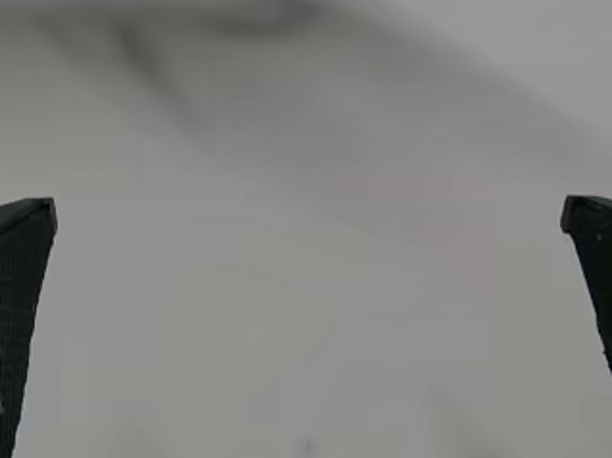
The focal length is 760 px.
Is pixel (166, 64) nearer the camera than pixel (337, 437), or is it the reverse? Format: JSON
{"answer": "pixel (337, 437)"}
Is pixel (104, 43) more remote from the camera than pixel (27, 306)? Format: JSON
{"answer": true}
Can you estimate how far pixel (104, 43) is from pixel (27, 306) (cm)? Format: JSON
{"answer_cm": 22.2}
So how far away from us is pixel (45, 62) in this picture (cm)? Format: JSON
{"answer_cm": 28.3}
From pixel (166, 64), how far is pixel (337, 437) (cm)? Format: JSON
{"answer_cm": 16.1}
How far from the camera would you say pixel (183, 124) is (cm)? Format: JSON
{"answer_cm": 27.0}
